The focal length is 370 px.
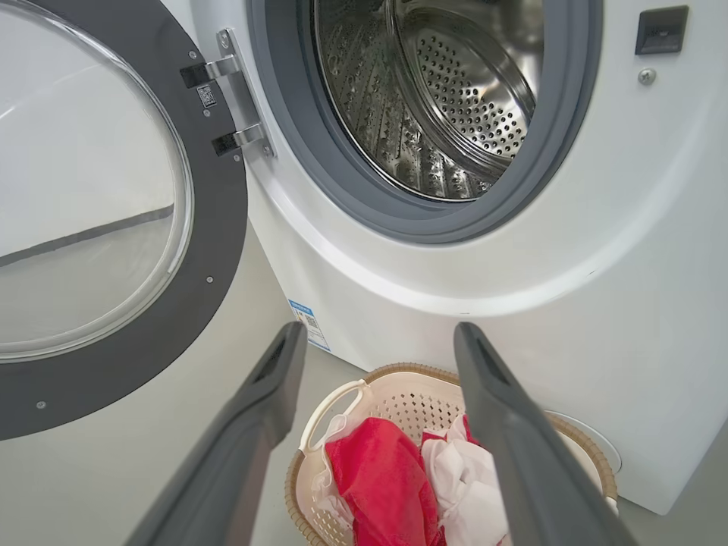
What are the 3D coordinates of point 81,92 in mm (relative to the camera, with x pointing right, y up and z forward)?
(-292, 187, 374)

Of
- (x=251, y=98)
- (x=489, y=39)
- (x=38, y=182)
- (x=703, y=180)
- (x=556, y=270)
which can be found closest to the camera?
(x=703, y=180)

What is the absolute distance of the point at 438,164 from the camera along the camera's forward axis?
67.5cm

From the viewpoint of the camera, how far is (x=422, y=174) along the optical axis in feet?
2.164

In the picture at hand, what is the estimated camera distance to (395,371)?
0.493m

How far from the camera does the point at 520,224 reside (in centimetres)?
32.4

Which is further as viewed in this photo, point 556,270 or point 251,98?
point 251,98

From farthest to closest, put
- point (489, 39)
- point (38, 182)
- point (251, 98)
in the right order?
point (489, 39) → point (251, 98) → point (38, 182)

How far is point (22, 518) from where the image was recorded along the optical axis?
590 millimetres

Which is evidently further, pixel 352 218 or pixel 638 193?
pixel 352 218

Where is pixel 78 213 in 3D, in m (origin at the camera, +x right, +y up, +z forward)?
(-0.321, 0.067, 0.412)

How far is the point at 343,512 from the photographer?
1.375ft

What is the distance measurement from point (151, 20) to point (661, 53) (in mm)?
460

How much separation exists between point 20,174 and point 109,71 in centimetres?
14.0

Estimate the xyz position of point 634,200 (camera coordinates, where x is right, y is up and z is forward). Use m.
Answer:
(0.186, 0.050, 0.249)

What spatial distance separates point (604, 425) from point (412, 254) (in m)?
0.264

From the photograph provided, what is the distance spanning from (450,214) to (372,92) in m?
0.364

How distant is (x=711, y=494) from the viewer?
0.404 meters

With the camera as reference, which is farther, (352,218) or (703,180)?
(352,218)

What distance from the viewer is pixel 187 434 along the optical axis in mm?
657

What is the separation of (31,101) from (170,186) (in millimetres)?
149

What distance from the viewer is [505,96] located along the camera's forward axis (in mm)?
596

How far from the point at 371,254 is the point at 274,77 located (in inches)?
9.48
